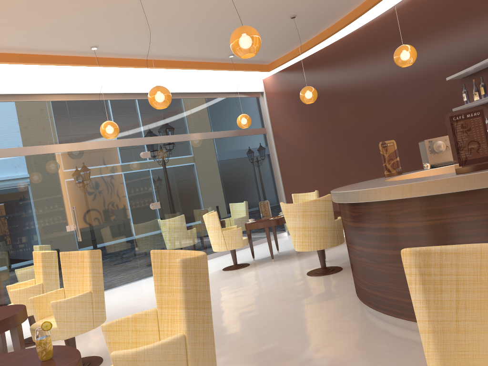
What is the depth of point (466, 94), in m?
5.795
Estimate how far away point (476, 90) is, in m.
5.612
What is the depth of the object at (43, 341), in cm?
194.7
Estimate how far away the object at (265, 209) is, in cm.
755.2
